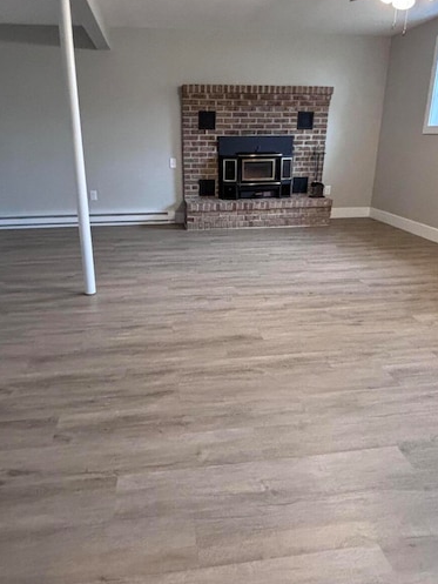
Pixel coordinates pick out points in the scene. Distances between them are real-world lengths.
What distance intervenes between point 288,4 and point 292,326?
3416 millimetres

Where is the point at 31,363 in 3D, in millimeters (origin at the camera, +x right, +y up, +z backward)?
(-1071, -394, -2165)

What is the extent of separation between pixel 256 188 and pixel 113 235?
2.09m

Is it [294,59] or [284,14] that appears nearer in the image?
[284,14]

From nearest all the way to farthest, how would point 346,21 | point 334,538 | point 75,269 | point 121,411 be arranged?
point 334,538 < point 121,411 < point 75,269 < point 346,21

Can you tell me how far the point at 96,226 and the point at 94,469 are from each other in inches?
169

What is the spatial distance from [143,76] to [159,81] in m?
0.21

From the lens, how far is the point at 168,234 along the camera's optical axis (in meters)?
4.92

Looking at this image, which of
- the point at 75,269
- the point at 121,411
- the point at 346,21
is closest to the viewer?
the point at 121,411

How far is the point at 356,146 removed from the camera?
5.60 metres

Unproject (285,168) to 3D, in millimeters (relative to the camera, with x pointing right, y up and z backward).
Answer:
(944, 1792, -5407)

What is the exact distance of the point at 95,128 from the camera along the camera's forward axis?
4.95 meters

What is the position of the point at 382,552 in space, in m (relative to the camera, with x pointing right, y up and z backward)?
(0.50, -0.79, -1.26)

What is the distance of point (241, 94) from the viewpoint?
5.03m

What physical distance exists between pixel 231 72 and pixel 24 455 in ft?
16.8

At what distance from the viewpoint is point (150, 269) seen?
3652mm

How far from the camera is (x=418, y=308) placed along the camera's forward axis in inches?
114

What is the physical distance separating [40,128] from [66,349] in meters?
3.87

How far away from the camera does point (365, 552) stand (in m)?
1.25

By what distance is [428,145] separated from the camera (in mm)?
4648

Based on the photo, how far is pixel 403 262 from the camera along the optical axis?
12.7 feet

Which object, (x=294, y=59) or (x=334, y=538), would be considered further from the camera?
(x=294, y=59)

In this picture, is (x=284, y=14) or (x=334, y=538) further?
(x=284, y=14)
